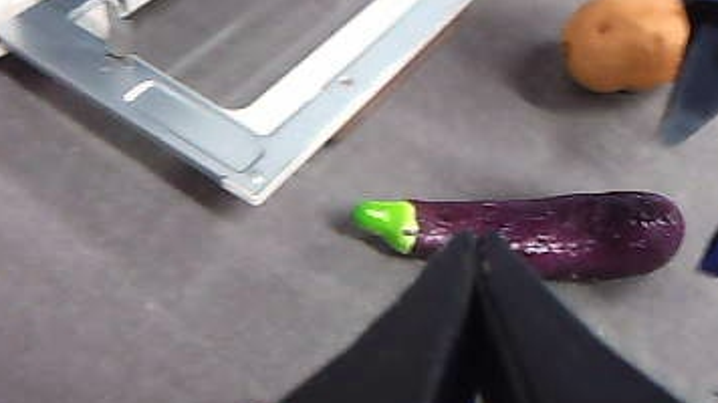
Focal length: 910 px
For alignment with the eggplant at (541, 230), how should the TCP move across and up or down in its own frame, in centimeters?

It's 3.2 cm right and 15.9 cm down.

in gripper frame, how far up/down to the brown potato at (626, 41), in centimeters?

You'd move 9.7 cm down.

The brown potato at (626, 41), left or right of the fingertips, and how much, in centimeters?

Approximately 8.8 cm right.

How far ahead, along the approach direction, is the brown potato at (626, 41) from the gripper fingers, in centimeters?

That'd be 40.7 cm.

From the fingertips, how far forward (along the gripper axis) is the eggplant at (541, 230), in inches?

Close to 11.5 in.

